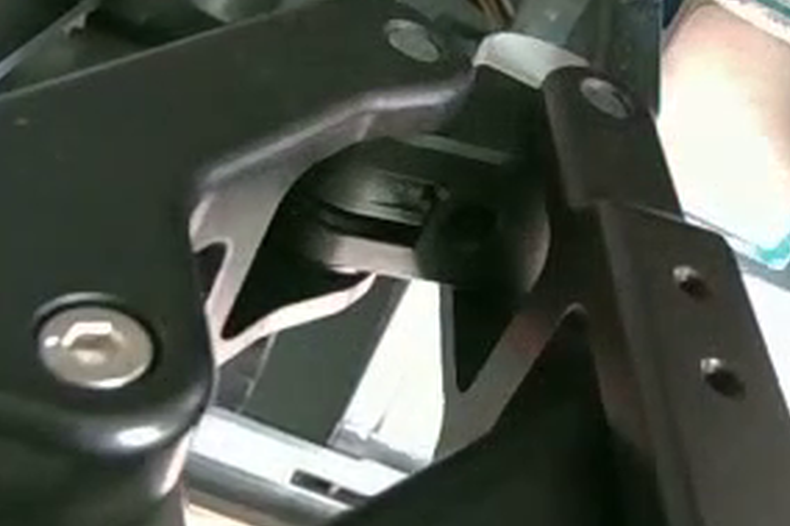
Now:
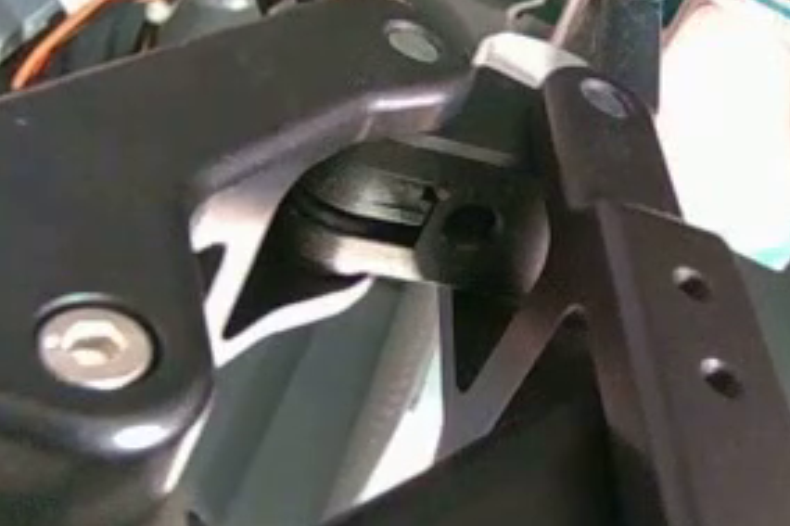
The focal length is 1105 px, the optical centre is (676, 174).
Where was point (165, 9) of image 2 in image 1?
out of view
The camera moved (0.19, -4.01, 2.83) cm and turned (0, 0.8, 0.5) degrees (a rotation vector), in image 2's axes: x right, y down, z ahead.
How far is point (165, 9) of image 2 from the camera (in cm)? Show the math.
In image 1: out of view, so can't triangulate
Depth by eye ≈ 27.6 cm
